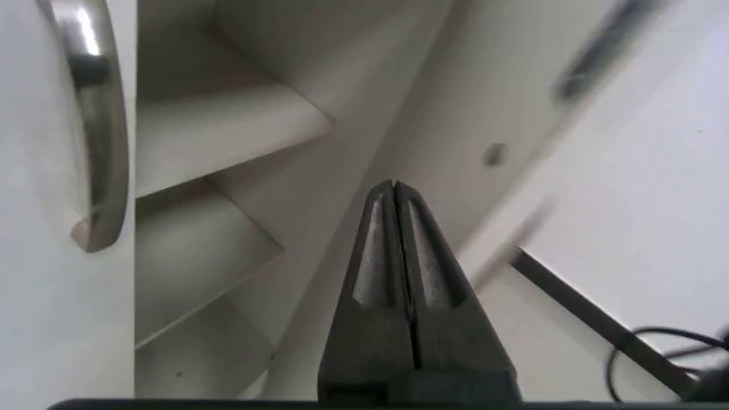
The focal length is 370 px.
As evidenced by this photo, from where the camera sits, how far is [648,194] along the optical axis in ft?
2.853

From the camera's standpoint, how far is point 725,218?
31.93 inches

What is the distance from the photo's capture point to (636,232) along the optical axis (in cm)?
91.5
